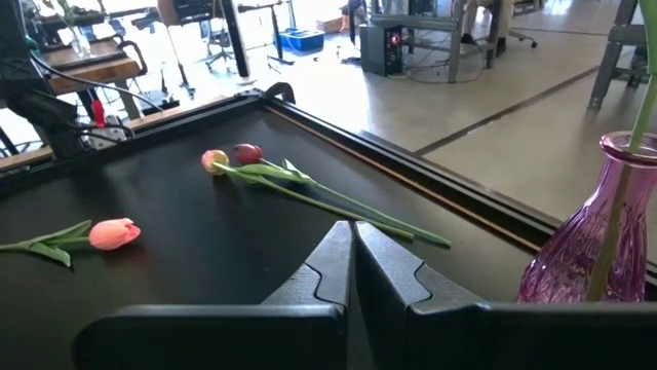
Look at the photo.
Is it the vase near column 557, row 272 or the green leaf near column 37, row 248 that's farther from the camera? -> My answer is the green leaf.
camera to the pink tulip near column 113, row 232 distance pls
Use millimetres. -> It's 360 millimetres away.
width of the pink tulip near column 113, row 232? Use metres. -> Probably around 0.030 metres.
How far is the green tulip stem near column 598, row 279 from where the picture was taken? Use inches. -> Its depth is about 7.7 inches.
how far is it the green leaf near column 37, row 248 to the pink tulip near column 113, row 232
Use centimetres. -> About 10.3 centimetres apart.
